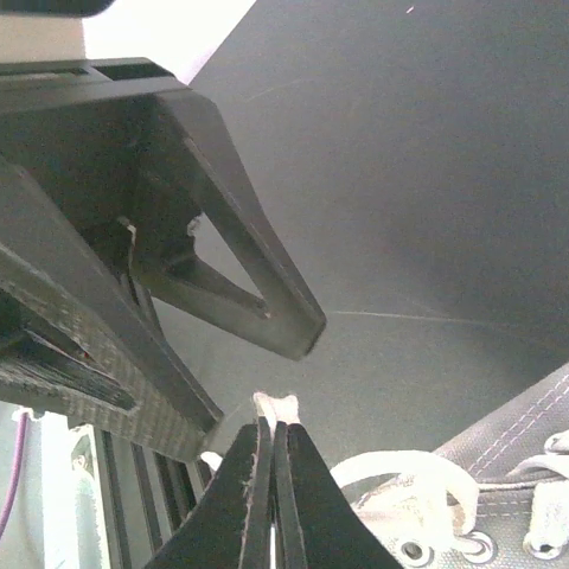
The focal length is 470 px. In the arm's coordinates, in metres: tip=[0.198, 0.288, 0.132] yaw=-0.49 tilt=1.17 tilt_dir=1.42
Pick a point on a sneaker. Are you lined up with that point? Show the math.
Sneaker: pixel (537, 486)
Going straight down, the gripper lands at: (273, 447)
Gap right in the picture ≈ 0.035 m
Gap up in the picture ≈ -0.002 m
Picture right, in the arm's axes = (cos(yaw), sin(yaw)) = (cos(-0.49), sin(-0.49)) = (0.882, -0.471)
Picture up, in the arm's axes = (-sin(yaw), cos(yaw)) = (0.471, 0.882)
Move = gap right × picture right + gap up × picture up = 0.035 × (0.882, -0.471) + (-0.002) × (0.471, 0.882) = (0.030, -0.018) m
Goal = tip + move = (0.198, 0.288) + (0.030, -0.018) = (0.228, 0.270) m
Distance to move = √(0.030² + (-0.018)²) = 0.035 m
Lined up (within 0.02 m)? 0.035 ≥ 0.02, so no
